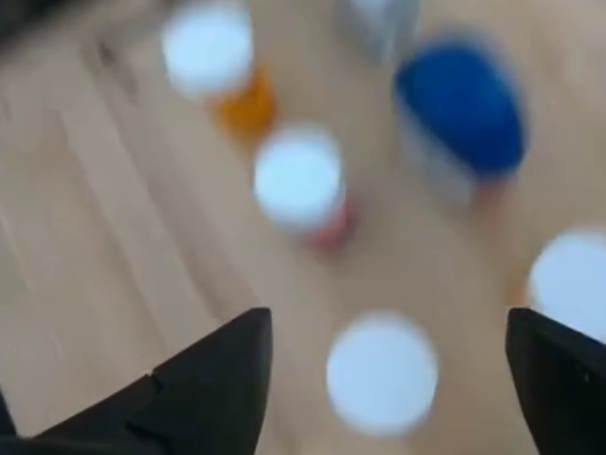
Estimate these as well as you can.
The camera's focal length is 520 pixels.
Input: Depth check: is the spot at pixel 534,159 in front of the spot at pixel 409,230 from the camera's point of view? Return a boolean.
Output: false
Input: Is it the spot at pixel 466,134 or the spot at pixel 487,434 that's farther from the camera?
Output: the spot at pixel 487,434
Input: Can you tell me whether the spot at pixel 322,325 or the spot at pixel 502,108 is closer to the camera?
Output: the spot at pixel 502,108
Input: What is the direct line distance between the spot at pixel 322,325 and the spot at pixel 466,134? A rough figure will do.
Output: 132 millimetres
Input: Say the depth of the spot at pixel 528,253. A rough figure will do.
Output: 270 millimetres
